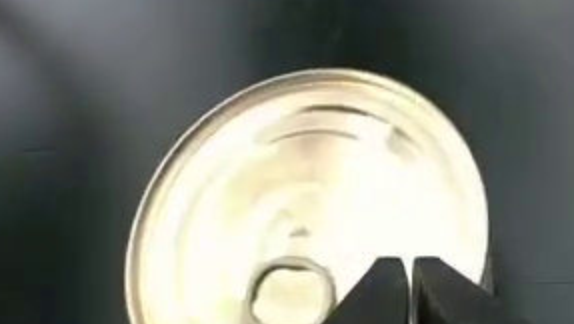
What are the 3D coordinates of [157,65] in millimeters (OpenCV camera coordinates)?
(-48, -36, 248)

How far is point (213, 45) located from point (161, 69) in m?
0.022

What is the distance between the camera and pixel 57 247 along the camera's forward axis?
0.752 ft

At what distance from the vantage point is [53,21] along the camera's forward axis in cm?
28.2

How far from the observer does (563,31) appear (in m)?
0.190

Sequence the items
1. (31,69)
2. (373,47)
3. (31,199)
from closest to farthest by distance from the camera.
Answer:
(373,47)
(31,199)
(31,69)

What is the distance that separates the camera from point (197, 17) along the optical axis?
0.251m

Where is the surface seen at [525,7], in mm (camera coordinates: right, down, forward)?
(75, -49, 198)

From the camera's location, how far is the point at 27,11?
291mm

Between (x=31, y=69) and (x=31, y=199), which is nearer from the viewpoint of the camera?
(x=31, y=199)

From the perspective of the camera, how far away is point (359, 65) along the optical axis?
0.213 metres

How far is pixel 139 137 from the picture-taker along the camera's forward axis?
23.6 centimetres

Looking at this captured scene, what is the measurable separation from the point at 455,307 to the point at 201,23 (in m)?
0.189

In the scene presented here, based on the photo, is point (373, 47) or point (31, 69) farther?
point (31, 69)

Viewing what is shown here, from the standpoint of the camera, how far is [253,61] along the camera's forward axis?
231 millimetres

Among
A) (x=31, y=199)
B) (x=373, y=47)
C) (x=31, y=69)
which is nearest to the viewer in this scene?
(x=373, y=47)

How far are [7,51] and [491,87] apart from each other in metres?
0.203

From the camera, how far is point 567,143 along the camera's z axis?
0.175m

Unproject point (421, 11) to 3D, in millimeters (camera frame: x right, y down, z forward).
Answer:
(45, -50, 213)

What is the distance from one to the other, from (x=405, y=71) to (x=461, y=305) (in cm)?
13.2

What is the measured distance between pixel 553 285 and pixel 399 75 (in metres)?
0.081

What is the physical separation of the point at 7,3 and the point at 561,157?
245 millimetres
